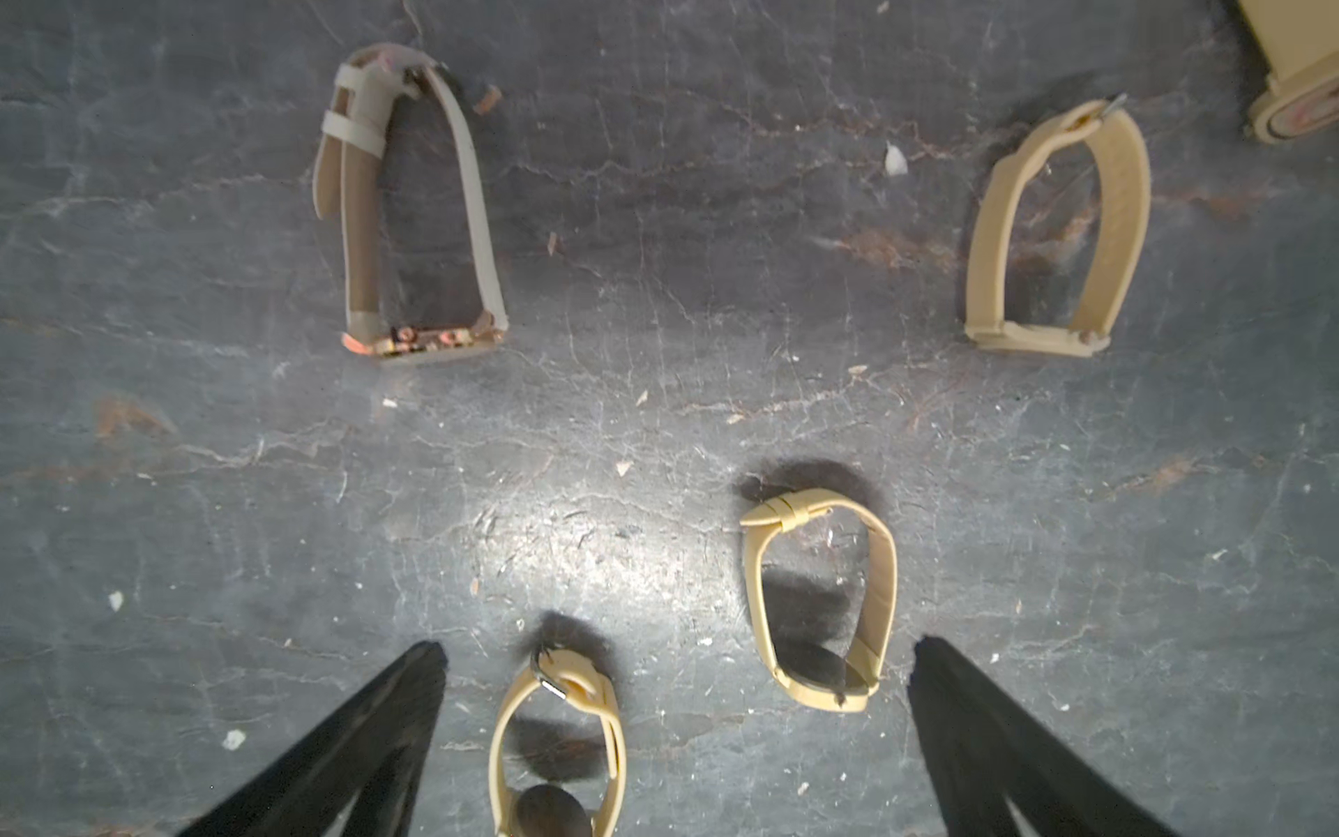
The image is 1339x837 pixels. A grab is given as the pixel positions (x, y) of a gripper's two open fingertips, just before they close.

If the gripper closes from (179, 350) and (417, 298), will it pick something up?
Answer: No

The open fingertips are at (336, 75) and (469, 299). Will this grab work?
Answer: No

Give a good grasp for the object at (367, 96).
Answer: [[287, 235], [528, 202]]

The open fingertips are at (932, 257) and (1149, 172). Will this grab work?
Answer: Yes

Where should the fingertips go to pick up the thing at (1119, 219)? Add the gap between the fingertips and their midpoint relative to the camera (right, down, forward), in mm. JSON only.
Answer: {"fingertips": [[925, 242], [1149, 257]], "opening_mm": 87, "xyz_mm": [125, -50, 159]}

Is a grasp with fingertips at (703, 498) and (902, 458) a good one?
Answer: No

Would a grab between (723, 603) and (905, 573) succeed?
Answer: Yes

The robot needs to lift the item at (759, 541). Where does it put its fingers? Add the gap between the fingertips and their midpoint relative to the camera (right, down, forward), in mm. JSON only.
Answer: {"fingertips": [[717, 603], [911, 563]], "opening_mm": 78, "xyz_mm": [53, 62, 177]}

